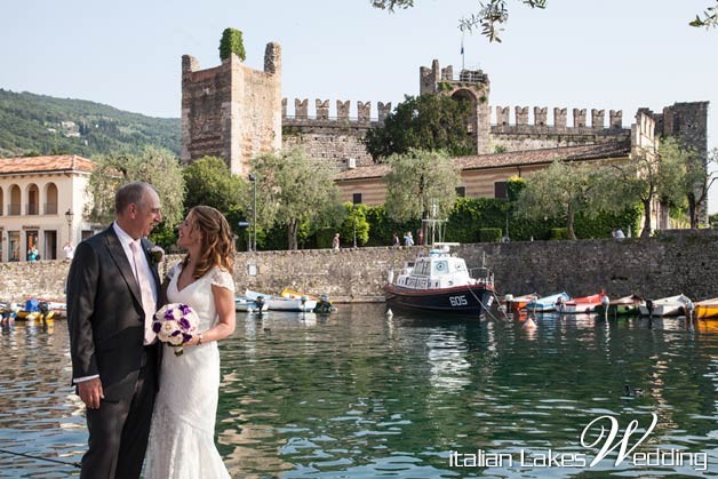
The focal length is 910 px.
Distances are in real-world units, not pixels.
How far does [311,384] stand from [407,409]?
3138 mm

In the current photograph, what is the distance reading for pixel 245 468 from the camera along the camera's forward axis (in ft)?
31.7

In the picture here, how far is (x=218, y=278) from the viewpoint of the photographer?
19.6 ft

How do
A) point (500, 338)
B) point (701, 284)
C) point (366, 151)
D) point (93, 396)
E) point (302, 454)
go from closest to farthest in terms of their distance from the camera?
point (93, 396), point (302, 454), point (500, 338), point (701, 284), point (366, 151)

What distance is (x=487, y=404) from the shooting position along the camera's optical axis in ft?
45.5

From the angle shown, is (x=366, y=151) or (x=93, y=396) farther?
(x=366, y=151)

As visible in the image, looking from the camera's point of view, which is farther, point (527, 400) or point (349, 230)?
point (349, 230)

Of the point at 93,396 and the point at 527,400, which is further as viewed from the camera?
the point at 527,400

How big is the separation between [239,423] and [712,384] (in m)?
8.53

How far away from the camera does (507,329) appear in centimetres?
2908

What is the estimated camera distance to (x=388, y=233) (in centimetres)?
5206

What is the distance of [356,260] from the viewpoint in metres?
45.2

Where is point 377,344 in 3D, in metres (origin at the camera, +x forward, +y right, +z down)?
(23.73, 0.49, 2.73)

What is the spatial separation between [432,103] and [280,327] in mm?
35848

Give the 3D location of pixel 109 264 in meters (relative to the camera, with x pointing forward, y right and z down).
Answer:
(5.70, -1.56, 0.16)

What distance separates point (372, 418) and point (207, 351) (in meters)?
7.00

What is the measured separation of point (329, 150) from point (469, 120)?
1074 centimetres

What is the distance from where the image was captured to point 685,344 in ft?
76.3

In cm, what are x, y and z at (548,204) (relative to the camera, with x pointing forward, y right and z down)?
(4447, 921, -173)

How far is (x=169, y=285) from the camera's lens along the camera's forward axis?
6082mm

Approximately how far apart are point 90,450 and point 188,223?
1.55 meters

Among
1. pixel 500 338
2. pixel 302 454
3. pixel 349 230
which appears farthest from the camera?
pixel 349 230

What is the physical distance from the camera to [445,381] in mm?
16688
